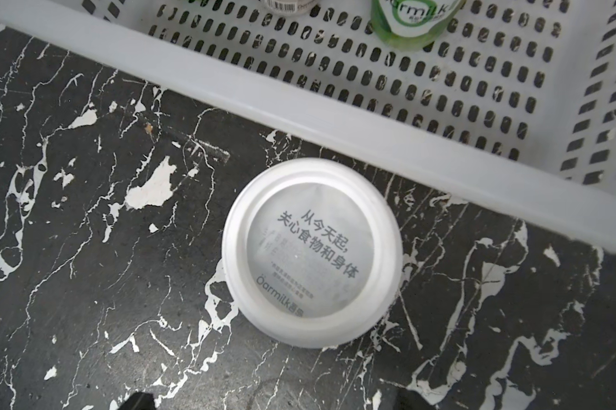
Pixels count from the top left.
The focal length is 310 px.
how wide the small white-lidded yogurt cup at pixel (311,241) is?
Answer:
I'd say 2.6in.
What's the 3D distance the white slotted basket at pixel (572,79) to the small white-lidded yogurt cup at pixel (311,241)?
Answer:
Estimated: 7.2in.
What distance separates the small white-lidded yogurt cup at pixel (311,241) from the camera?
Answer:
Maybe 5.0in.
